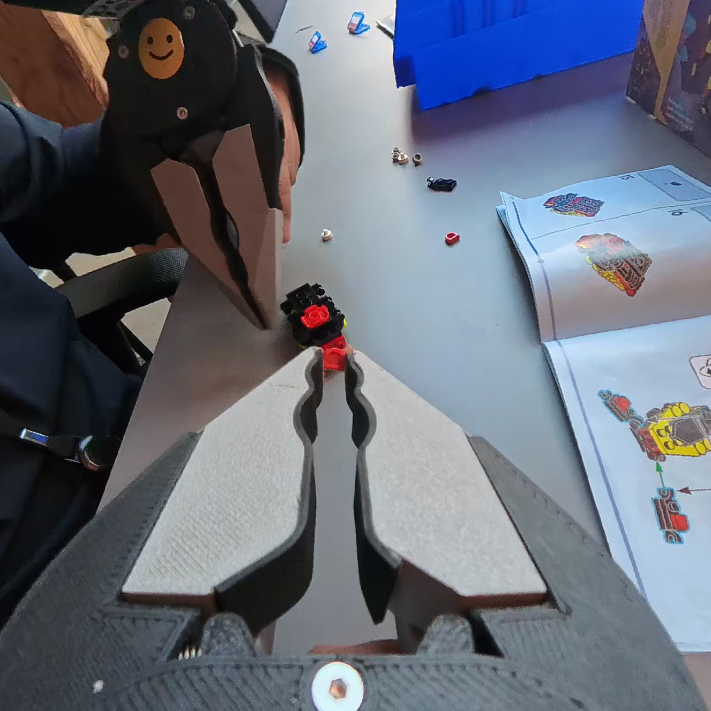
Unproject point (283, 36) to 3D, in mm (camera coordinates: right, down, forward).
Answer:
(-139, -579, 848)

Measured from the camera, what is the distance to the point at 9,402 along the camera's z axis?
10.29 inches

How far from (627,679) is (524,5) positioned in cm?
46.1

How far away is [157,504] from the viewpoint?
0.244 ft

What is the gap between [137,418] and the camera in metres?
0.266

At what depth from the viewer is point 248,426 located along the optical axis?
9.6 centimetres

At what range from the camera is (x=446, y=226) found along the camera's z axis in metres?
0.313

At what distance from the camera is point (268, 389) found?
0.361 feet

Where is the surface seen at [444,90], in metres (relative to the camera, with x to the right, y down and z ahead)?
(0.080, -0.240, 0.428)

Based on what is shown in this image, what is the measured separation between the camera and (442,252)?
29.5 centimetres

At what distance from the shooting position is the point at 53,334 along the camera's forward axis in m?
0.314

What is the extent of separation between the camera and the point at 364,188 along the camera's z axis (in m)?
0.378

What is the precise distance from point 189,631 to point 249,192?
214mm

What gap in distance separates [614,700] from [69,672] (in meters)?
0.068

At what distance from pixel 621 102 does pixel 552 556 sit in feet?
1.303

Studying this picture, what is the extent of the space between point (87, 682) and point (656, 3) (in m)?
0.428

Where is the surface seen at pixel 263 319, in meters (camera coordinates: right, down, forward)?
(-0.054, -0.019, 0.250)

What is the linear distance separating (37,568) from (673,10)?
1.699 feet
